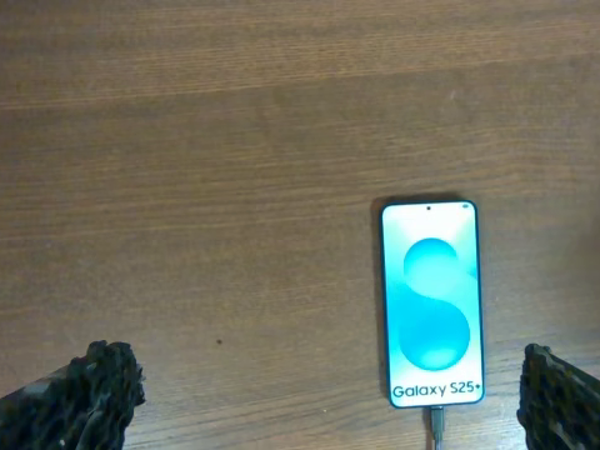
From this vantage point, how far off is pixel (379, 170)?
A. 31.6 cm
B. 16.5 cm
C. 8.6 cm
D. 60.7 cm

A

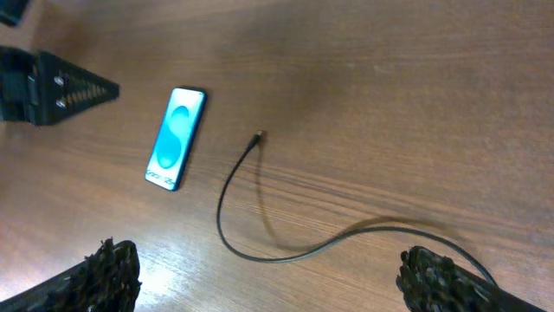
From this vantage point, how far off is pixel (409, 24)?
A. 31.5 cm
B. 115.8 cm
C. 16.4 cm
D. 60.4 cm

A

